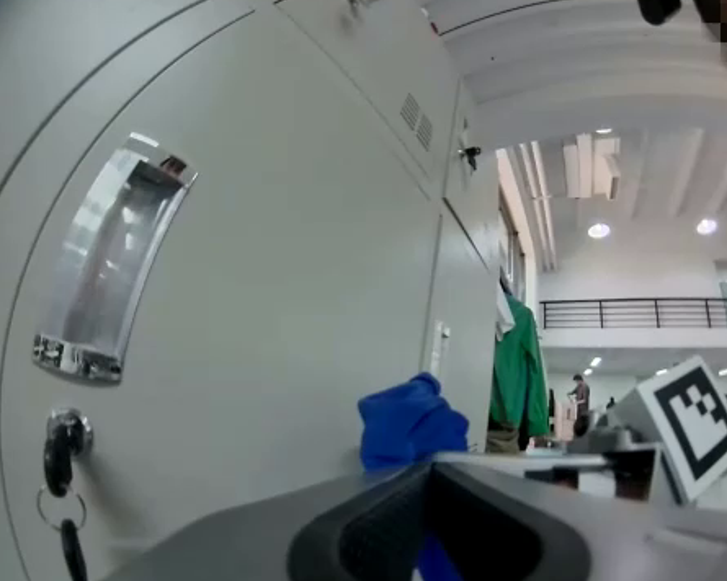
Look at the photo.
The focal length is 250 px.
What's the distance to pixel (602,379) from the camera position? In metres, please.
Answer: 3.999 m
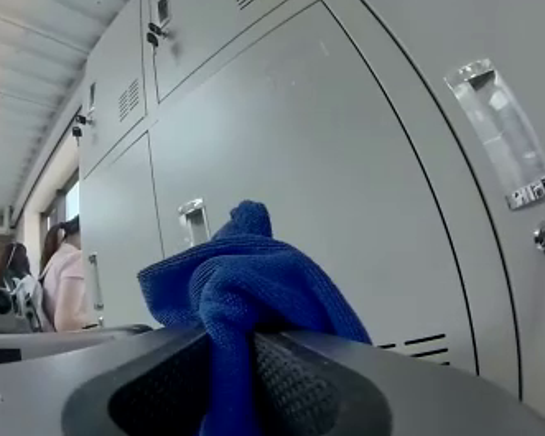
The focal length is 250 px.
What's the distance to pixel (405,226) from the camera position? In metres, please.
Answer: 0.176 m
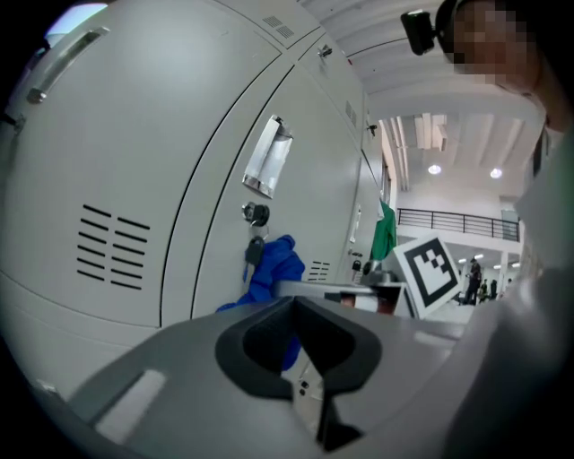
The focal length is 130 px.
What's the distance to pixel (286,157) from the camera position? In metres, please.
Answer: 0.167 m
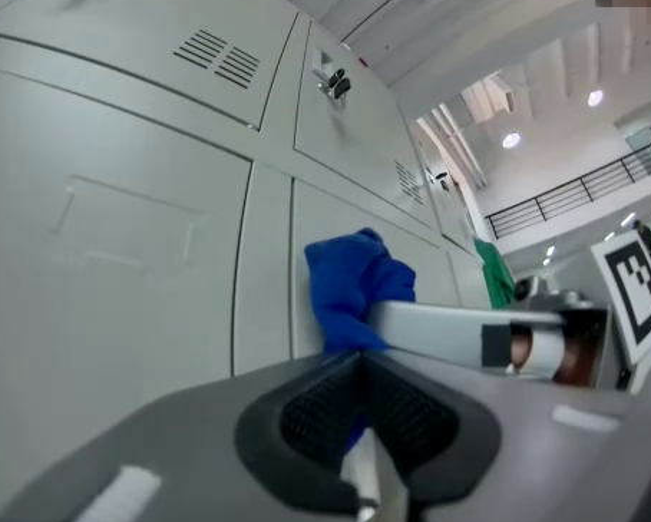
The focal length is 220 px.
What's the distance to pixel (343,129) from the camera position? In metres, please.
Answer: 0.221 m
